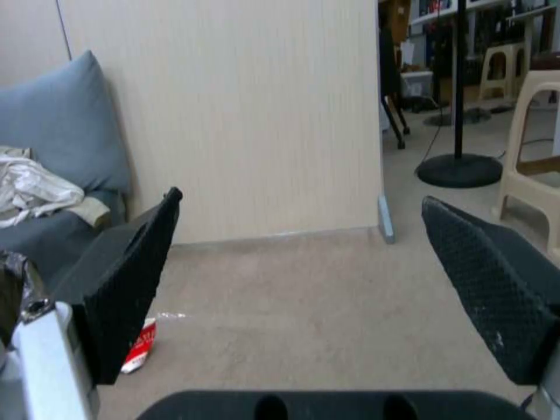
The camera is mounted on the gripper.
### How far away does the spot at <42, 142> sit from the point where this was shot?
Around 1153 mm.

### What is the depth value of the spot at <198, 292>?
Around 1043 mm.

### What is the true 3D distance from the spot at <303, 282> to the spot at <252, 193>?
Around 415 mm.

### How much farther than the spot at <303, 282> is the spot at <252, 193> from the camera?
Around 269 mm.

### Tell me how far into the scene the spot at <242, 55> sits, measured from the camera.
Around 1120 mm.

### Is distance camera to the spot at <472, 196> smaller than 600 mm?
No.

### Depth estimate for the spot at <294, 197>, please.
Around 1237 mm.

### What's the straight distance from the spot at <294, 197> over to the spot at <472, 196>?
Around 835 mm.

